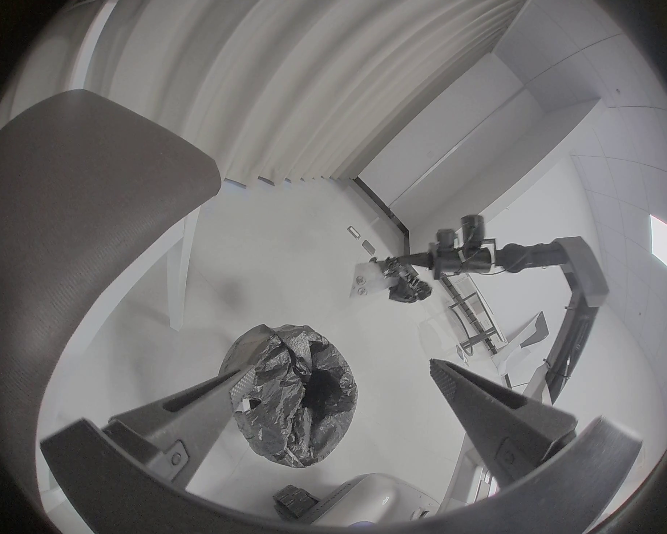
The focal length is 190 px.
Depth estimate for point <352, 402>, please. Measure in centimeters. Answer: about 31.3 cm
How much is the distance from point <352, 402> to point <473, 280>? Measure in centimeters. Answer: about 296.8 cm
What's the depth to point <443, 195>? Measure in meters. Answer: about 2.291 m
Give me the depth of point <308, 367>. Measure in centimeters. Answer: about 34.0 cm
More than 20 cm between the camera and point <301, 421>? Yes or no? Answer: yes
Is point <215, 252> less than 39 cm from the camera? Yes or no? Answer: no
